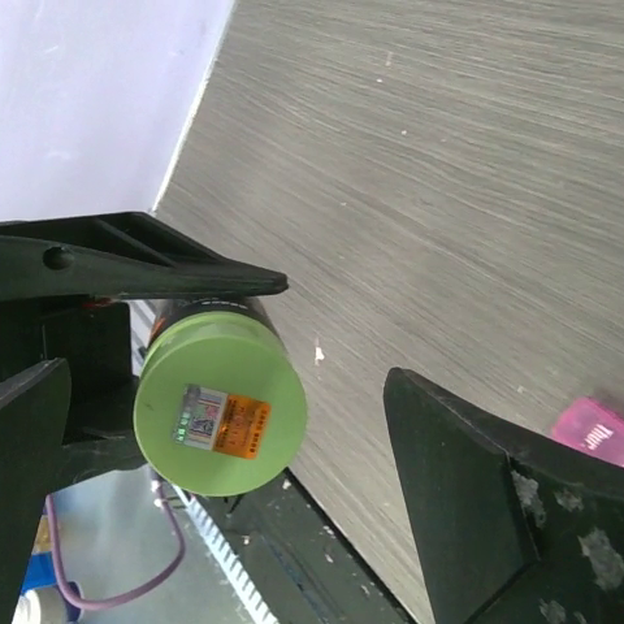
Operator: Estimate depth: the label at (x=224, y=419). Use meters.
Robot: Around 0.160 m.
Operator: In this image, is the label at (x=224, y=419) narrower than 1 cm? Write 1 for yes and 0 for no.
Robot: 0
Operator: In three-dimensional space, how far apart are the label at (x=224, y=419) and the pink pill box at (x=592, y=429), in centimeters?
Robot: Around 23.7 cm.
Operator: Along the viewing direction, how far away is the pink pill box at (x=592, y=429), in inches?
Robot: Around 11.6 in.
